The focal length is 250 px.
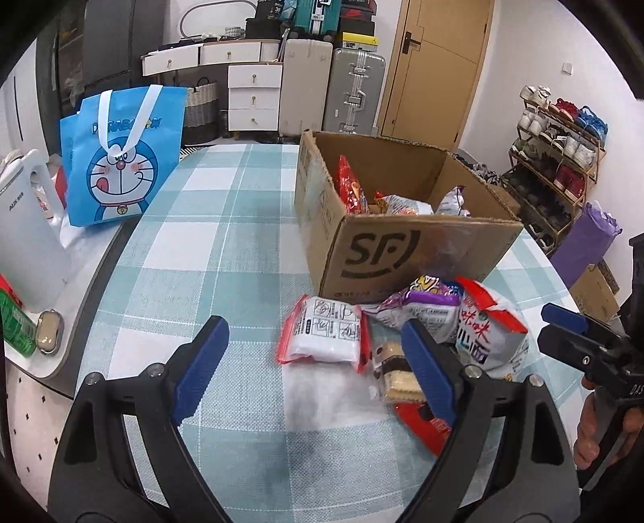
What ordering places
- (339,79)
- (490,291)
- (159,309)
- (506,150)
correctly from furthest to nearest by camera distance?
(506,150)
(339,79)
(159,309)
(490,291)

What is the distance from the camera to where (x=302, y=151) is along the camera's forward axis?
31.9cm

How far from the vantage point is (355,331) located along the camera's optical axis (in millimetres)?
233

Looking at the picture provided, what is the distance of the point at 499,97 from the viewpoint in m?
2.014

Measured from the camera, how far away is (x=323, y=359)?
22.2cm

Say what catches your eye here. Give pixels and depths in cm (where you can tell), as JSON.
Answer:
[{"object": "shoe rack", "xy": [560, 161]}, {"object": "blue Doraemon bag", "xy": [121, 157], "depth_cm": 40.5}, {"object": "white kettle", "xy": [24, 233]}, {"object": "biscuit pack", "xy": [397, 380], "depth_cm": 18.2}, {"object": "purple pack", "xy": [427, 300], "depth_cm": 19.9}, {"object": "green can", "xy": [14, 330]}]

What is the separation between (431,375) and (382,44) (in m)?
3.269

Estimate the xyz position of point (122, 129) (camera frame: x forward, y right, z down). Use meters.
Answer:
(0.374, -0.423, -0.271)

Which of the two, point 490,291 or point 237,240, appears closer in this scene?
point 490,291

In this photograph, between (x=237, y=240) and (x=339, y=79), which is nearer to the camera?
(x=237, y=240)

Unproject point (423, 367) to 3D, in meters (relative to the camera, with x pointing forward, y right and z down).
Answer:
(0.083, 0.043, 0.045)

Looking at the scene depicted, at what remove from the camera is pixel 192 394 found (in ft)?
0.224

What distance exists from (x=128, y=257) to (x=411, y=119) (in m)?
3.405

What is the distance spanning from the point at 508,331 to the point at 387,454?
0.508ft

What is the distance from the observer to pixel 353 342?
8.89 inches

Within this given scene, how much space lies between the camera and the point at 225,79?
5.972ft

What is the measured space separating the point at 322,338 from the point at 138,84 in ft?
8.768

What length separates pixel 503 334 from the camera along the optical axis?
14.6 cm
